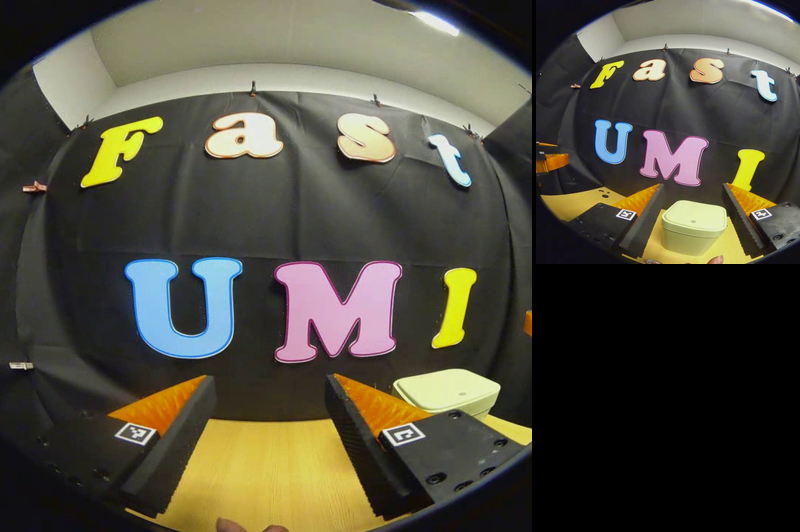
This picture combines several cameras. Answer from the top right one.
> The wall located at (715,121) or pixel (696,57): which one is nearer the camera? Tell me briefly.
Should be the wall located at (715,121).
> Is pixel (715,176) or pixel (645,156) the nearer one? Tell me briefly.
Looks like pixel (715,176).
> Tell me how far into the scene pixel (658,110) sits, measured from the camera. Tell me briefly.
About 25.4 inches from the camera.
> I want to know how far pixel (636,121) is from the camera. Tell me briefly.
Looks like 26.4 inches.
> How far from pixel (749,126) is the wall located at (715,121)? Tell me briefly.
I'd say 7.7 inches.
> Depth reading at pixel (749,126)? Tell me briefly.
Pixel (749,126) sits about 19.8 inches away.
